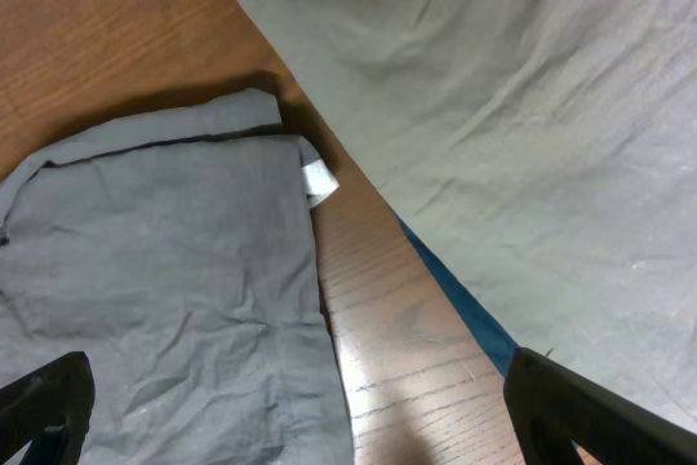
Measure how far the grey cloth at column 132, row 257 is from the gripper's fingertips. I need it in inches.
11 inches
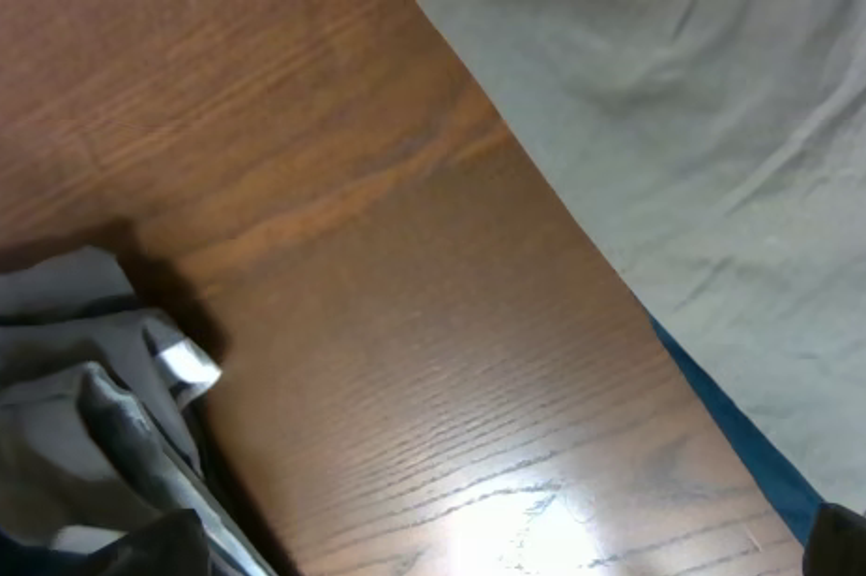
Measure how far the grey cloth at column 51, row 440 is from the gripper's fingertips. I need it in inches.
13 inches
